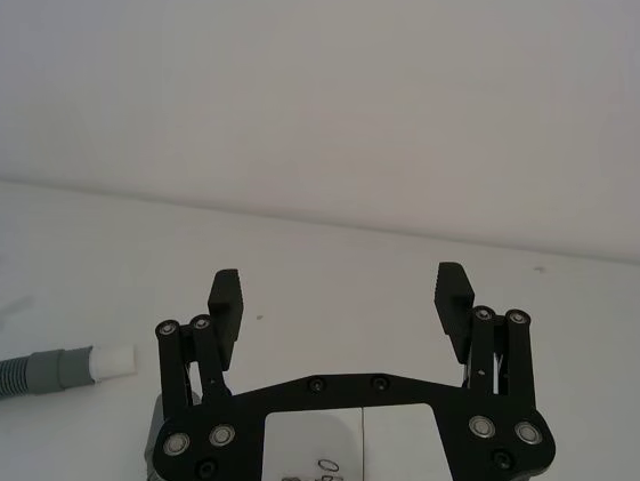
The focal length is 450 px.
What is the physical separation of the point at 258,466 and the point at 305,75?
0.41m

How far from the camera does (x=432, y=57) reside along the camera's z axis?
409 millimetres

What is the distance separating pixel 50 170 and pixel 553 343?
0.60 m

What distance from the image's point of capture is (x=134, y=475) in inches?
10.50

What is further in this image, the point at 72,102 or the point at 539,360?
the point at 72,102

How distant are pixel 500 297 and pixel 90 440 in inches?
13.61

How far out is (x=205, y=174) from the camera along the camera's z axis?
54.0 centimetres

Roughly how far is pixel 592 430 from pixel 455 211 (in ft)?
0.82

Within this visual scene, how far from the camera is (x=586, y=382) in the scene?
1.110 ft

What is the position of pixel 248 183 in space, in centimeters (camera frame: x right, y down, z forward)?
(-8.5, -6.8, 53.3)

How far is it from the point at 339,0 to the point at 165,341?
361 millimetres

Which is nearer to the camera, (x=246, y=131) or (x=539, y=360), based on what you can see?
(x=539, y=360)

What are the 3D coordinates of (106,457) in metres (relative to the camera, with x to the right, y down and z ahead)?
(-0.130, 0.133, 0.275)

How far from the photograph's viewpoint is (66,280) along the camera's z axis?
40.1 cm

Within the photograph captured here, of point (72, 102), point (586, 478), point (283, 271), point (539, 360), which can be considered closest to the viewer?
point (586, 478)

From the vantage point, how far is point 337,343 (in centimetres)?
35.8

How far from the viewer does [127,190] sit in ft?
1.87

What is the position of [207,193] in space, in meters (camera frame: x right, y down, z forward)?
(-0.139, -0.058, 0.552)

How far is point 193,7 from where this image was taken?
0.43m

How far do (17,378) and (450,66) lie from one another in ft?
1.38

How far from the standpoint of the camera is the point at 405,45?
1.338ft

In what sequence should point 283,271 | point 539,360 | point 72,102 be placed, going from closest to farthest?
point 539,360 → point 283,271 → point 72,102

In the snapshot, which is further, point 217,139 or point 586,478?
point 217,139
